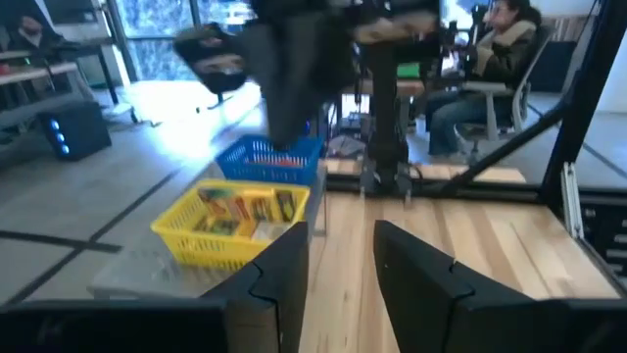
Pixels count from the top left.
Estimate the distance that separates the surface at [18, 179] and the surface at [135, 188]. Answer in m. Just the number.
1.17
What's the distance to the surface at [154, 44] from the camera position in m? Just the number.
4.63
What depth would a depth sensor at the camera report for the surface at [510, 256] in m? Just the number.
0.58
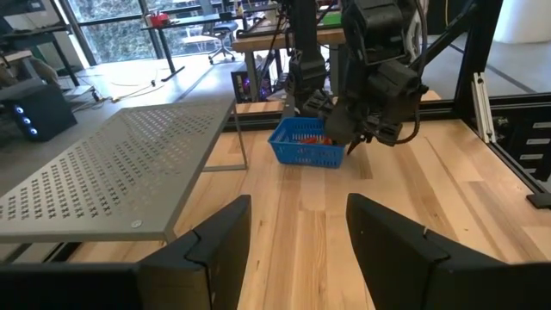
Estimate the distance that separates the surface at [273, 243] and the surface at [98, 198]. Answer in m. Just the number.
0.23
What's the distance to the surface at [397, 84] from the camera position in m? Just the number.
0.38
What depth would a depth sensor at the camera report for the surface at [273, 243] in m? Just the number.
0.41
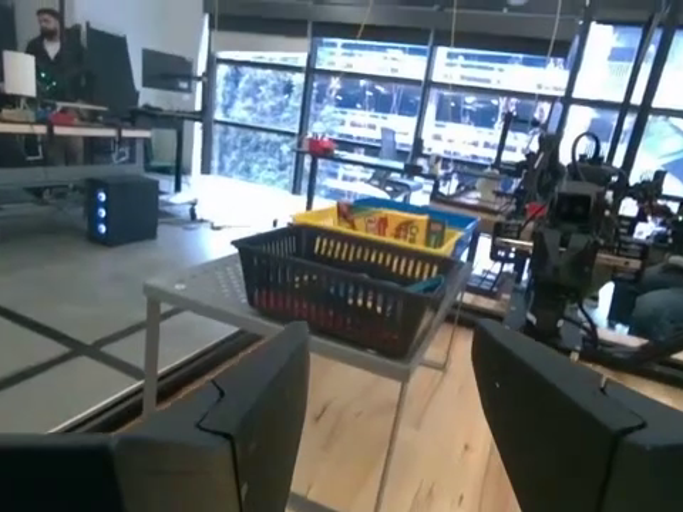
Estimate the distance that separates the surface at [655, 147] and the surface at [59, 157]. Answer in m. Just the number.
4.36
What's the distance to the surface at [655, 147] from the camera position in m? Just the number.
3.29
What depth would a depth sensor at the camera report for the surface at [480, 73] in m? Just the number.
3.76
